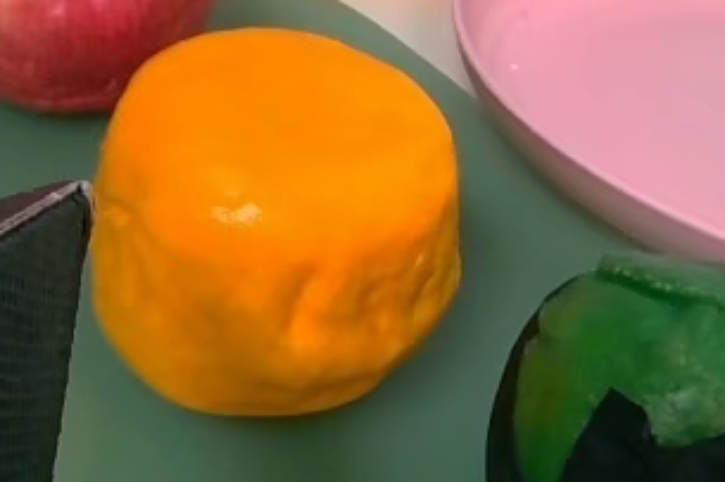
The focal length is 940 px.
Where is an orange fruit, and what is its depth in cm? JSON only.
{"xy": [276, 248], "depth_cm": 14.7}
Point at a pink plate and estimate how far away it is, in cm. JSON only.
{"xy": [647, 48], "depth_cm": 29.1}
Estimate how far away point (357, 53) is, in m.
0.182
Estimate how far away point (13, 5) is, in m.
0.212
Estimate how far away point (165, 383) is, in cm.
16.3
